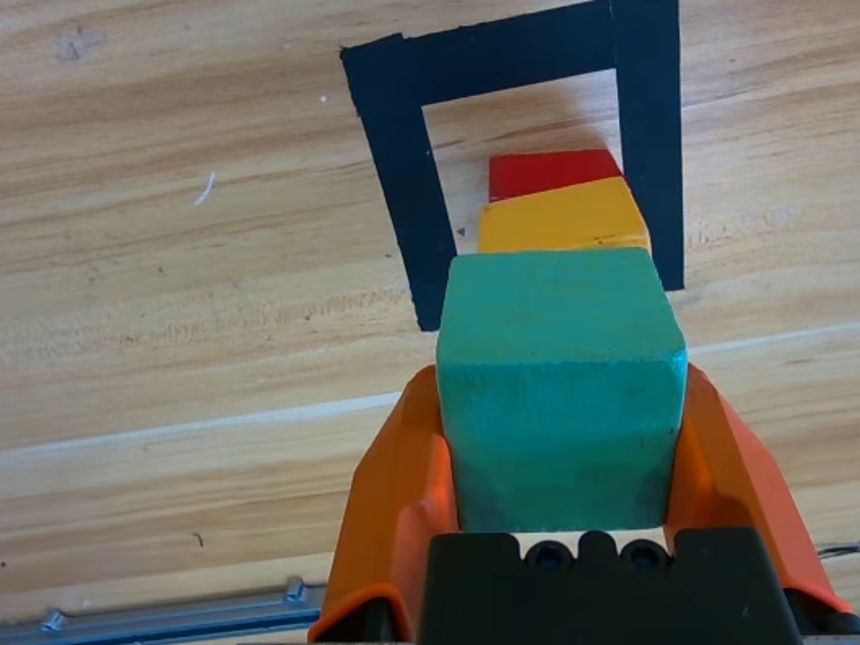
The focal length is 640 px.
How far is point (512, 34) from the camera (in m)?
0.19
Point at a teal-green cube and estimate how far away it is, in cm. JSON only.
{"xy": [564, 359], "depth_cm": 10.4}
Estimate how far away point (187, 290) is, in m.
0.24
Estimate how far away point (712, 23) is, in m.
0.19
